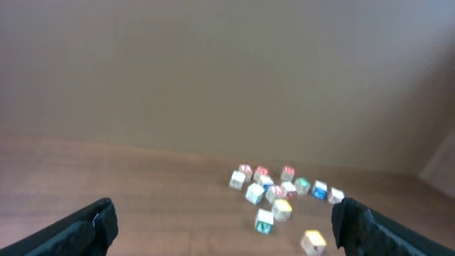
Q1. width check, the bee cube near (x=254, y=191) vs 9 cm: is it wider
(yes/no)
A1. No

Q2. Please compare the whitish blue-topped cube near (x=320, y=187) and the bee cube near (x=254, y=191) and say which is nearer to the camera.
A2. bee cube

